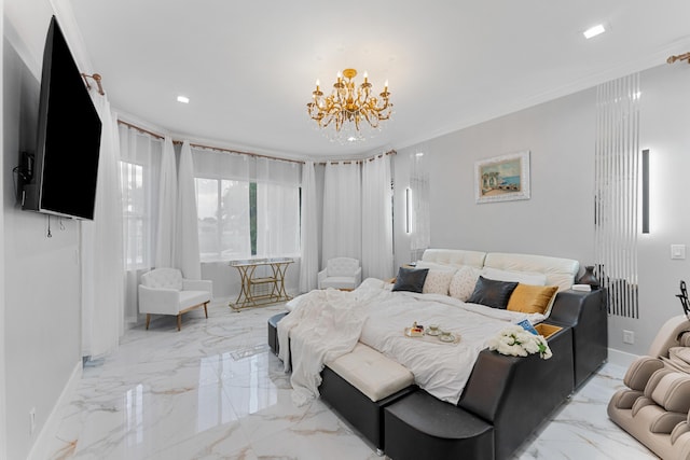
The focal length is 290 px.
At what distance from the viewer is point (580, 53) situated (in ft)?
8.59

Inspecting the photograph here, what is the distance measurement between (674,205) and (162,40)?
4559 mm

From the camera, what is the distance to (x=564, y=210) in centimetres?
322

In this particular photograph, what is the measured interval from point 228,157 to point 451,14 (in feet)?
14.0

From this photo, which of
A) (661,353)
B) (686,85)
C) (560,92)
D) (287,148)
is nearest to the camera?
(661,353)

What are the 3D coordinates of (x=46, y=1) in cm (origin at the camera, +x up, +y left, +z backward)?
(143, 187, -184)

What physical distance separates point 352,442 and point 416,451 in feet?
1.72

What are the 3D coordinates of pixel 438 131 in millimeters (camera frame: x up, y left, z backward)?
(1500, -1426, -4504)

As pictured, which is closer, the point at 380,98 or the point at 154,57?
the point at 154,57

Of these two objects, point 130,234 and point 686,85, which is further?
point 130,234

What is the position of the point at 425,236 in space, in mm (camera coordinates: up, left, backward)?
(-105, -1298, -4762)

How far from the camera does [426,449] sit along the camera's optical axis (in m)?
1.49

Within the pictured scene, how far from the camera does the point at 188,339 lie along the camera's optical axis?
11.8 ft

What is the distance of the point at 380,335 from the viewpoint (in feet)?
7.69

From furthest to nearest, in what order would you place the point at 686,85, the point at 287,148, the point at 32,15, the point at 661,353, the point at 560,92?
the point at 287,148
the point at 560,92
the point at 686,85
the point at 661,353
the point at 32,15

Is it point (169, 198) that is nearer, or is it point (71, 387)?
point (71, 387)

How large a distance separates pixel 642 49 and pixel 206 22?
11.9ft

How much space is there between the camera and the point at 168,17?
85.2 inches

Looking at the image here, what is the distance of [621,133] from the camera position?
283cm

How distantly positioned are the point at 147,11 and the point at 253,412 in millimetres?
3014

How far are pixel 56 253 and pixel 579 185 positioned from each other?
472 cm

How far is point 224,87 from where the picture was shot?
3.23 meters

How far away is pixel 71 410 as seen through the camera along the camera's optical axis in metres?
2.19
